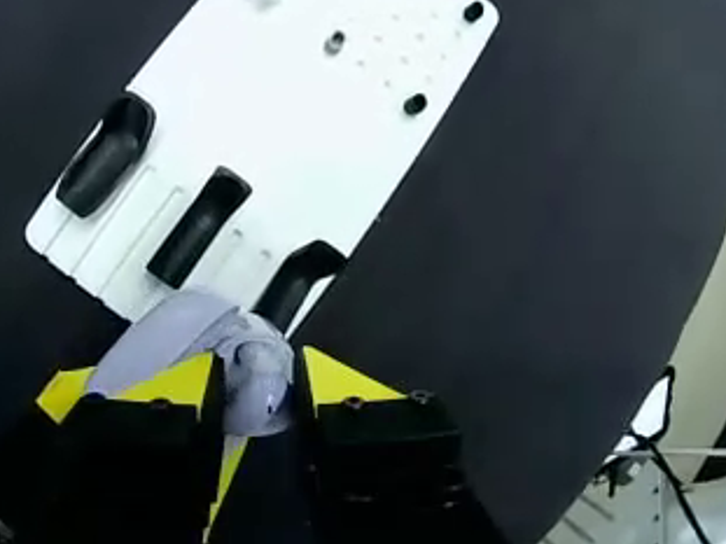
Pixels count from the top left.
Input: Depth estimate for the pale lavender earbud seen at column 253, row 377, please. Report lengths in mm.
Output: Its depth is about 127 mm.
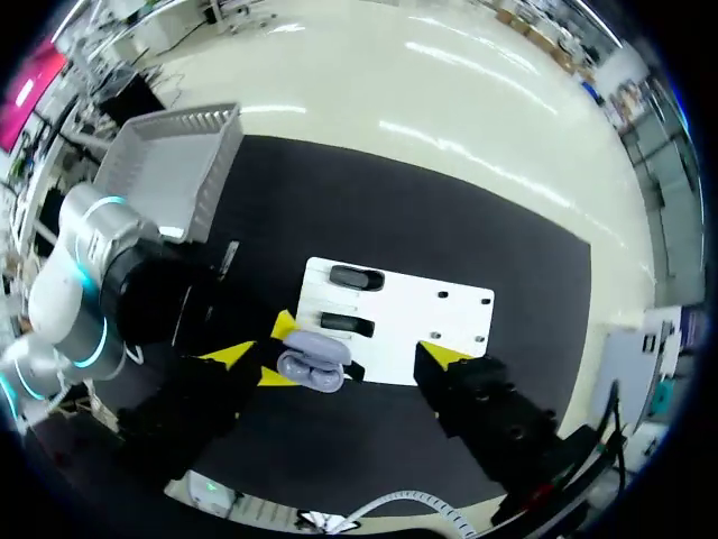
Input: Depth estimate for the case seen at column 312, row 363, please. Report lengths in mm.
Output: Its depth is about 157 mm.
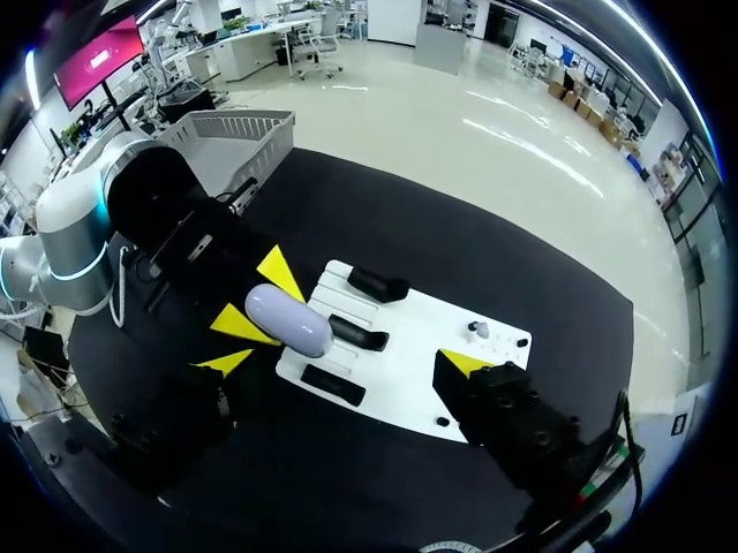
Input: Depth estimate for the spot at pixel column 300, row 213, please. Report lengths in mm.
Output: Its depth is about 350 mm.
